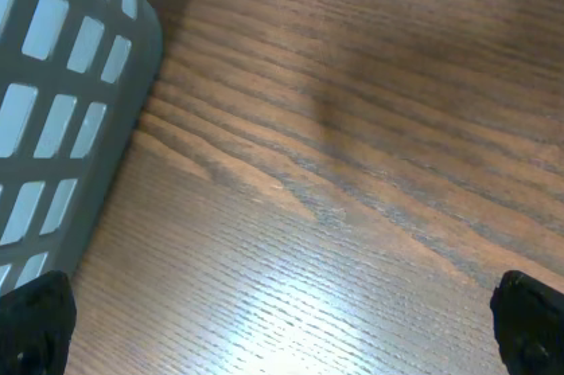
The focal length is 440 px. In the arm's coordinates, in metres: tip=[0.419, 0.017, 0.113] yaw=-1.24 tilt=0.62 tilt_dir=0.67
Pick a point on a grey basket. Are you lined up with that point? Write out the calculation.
Grey basket: pixel (4, 36)
Spot straight below the gripper: (331, 243)
Error right in the picture ≈ -0.080 m
Error up in the picture ≈ 0.066 m
Picture right, in the arm's axes = (cos(yaw), sin(yaw)) = (cos(-1.24), sin(-1.24)) = (0.325, -0.946)
Picture up, in the arm's axes = (-sin(yaw), cos(yaw)) = (0.946, 0.325)
Move = error right × picture right + error up × picture up = -0.080 × (0.325, -0.946) + 0.066 × (0.946, 0.325) = (0.036, 0.097) m
Goal = tip + move = (0.419, 0.017) + (0.036, 0.097) = (0.455, 0.114) m
Distance to move = √(0.036² + 0.097²) = 0.103 m
Lined up (within 0.02 m)? 0.103 ≥ 0.02, so no
